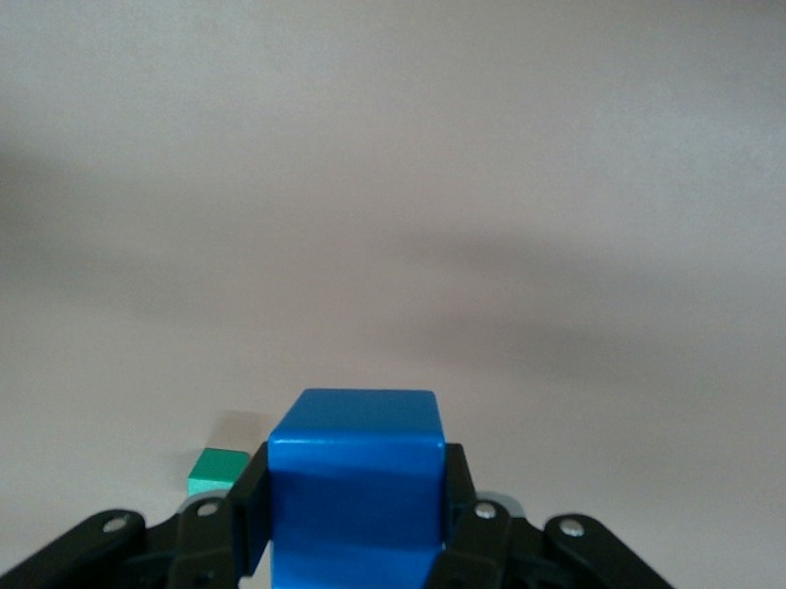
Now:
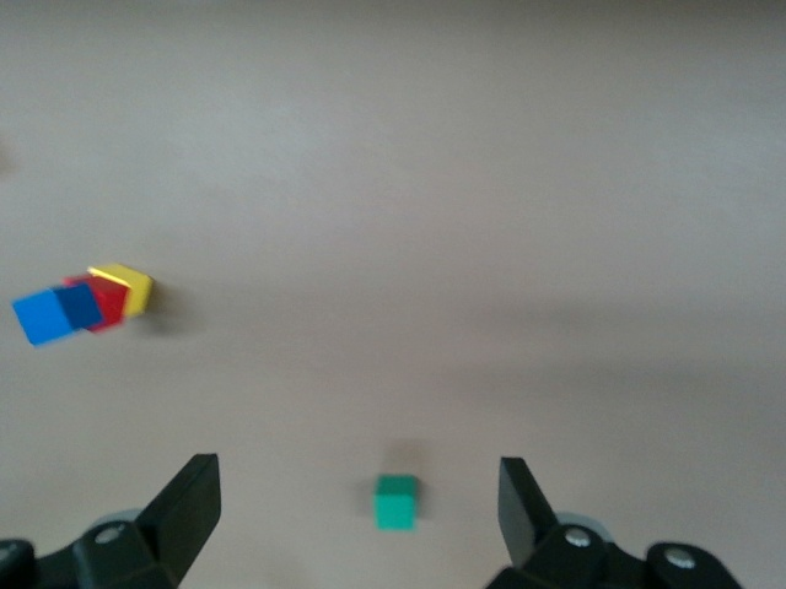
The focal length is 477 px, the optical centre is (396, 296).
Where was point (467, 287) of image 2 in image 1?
[335, 246]
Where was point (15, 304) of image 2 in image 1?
out of view
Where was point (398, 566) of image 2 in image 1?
hidden
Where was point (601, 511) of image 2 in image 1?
hidden
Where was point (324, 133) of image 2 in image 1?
out of view
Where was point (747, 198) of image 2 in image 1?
[680, 197]
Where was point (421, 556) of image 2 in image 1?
hidden
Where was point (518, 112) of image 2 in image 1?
[434, 24]
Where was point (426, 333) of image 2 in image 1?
[277, 294]
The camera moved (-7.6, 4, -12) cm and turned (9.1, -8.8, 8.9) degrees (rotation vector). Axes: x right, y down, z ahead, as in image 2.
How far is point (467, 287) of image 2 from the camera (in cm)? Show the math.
Match in image 1: (335, 246)
Lens distortion: small
Corrected for the turn = (335, 246) rotated by (-9.1, 8.8, -8.9) degrees = (407, 326)
Parallax in x = 407 - 467 = -60 px
Pixels from centre = 407 - 396 = 11 px
Depth = (focal length * move right - pixels from centre * move ahead) / parallax = (477 * (-7.6) - 11 * (-12)) / (-60) = (-3625.2 - (-132)) / (-60) = -3493.2 / (-60) = 58.2 cm
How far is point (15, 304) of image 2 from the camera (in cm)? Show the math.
Match in image 1: out of view, so can't triangulate
Depth by eye ≈ 47.2 cm
